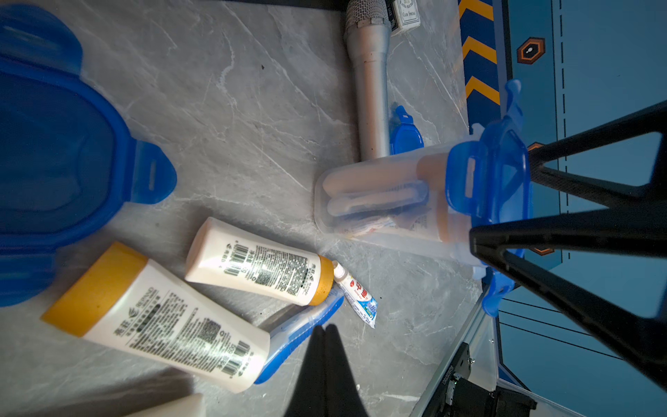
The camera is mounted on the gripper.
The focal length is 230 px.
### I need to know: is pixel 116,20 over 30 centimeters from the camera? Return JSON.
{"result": false}

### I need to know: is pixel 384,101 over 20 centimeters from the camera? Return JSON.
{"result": true}

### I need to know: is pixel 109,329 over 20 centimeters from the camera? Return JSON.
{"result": false}

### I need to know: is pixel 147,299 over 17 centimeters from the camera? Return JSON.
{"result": false}

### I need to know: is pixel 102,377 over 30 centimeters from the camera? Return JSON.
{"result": false}

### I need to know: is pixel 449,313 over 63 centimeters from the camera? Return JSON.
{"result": false}

